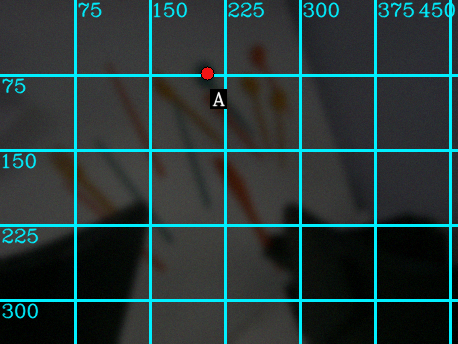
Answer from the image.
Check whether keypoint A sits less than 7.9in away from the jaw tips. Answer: No.
